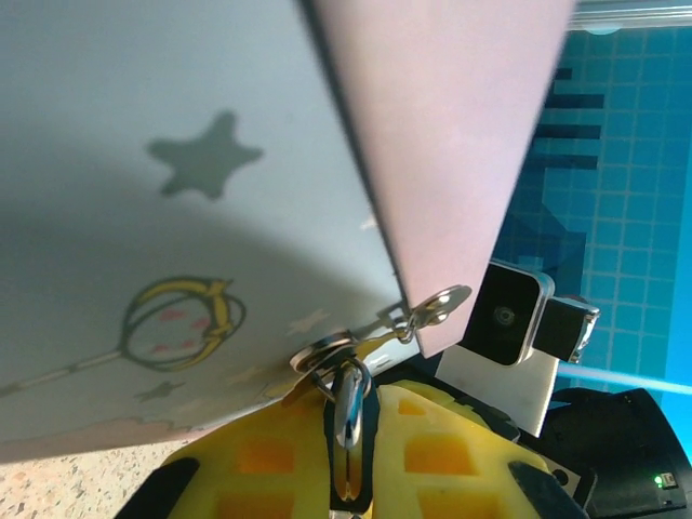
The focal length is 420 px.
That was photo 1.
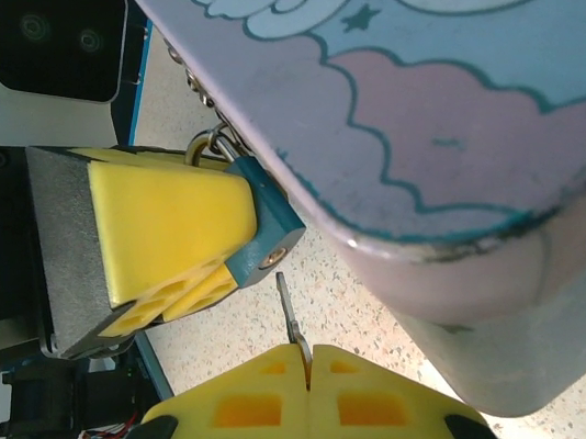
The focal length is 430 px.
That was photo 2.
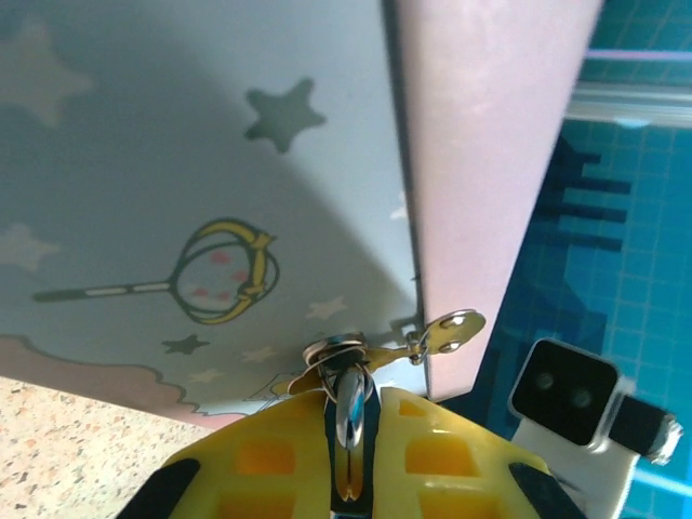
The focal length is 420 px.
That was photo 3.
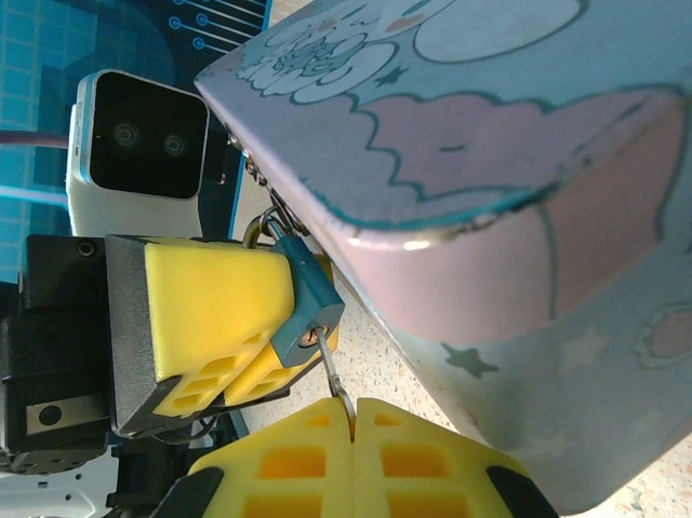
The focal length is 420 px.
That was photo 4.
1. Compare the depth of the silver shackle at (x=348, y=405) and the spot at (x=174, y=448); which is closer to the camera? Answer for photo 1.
The silver shackle at (x=348, y=405) sits closer.
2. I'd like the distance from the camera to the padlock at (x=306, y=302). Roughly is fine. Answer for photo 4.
Close to 4 inches.
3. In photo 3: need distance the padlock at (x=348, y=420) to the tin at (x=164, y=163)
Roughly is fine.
Looks like 2 inches.
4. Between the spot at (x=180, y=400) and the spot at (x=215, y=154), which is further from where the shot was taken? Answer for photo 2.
My answer is the spot at (x=215, y=154).
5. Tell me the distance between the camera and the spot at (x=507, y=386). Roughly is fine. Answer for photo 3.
Around 23 inches.
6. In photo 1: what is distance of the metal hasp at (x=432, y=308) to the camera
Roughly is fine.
Somewhere near 3 inches.
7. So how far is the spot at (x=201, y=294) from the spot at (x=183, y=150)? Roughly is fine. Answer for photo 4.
Straight line: 4 inches.
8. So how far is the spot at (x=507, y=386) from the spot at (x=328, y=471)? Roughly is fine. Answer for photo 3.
Straight line: 24 inches.
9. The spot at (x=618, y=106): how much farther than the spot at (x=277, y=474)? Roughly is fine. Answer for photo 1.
20 inches farther.
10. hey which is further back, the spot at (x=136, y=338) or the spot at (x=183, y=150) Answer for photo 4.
The spot at (x=183, y=150), I'd say.
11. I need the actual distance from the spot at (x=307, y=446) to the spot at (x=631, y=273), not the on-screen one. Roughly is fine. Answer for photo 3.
Somewhere around 25 inches.
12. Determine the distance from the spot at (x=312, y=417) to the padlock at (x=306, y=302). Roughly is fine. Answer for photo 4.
I'd say 1 inch.
